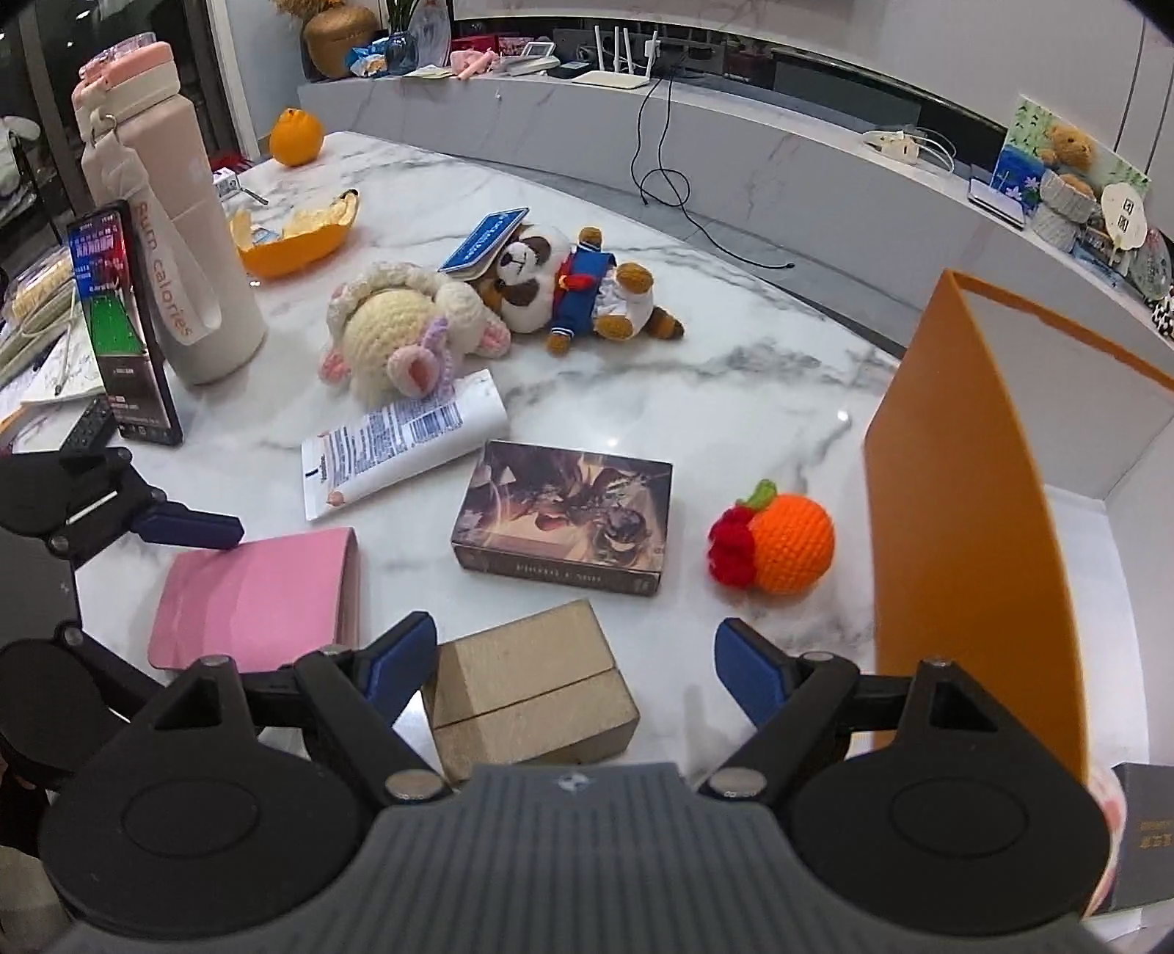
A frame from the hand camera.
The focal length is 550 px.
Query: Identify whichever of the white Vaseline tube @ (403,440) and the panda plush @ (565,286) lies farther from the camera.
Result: the panda plush
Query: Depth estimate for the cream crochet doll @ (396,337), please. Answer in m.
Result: about 0.241 m
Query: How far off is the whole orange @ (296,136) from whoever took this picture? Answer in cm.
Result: about 55.0 cm
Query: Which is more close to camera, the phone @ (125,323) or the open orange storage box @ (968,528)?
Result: the open orange storage box
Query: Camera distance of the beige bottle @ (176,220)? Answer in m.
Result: about 0.225 m
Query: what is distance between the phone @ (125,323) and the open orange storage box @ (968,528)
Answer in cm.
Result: about 42.2 cm
